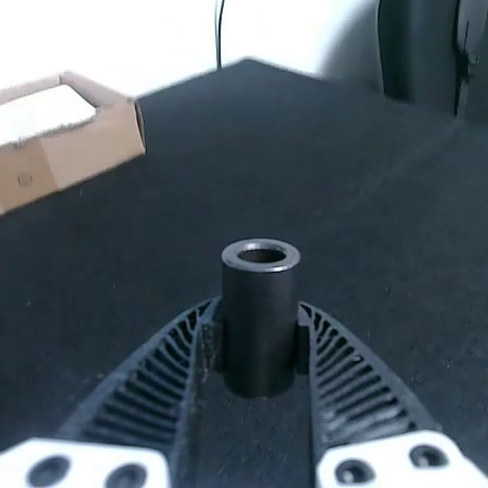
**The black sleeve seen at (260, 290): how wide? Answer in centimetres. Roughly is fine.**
That'd be about 2 centimetres.

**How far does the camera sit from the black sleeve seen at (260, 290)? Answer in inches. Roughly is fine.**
About 4 inches from the camera.

